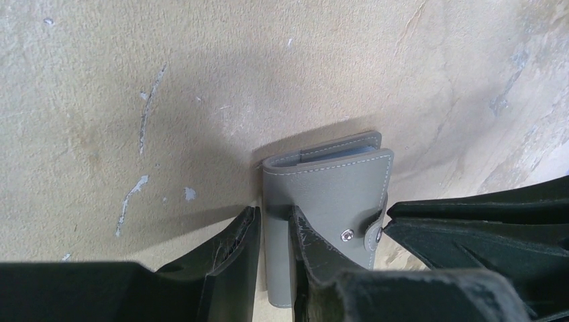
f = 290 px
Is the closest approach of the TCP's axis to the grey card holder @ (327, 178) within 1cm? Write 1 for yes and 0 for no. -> 0
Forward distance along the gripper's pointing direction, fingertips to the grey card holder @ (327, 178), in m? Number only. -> 0.016
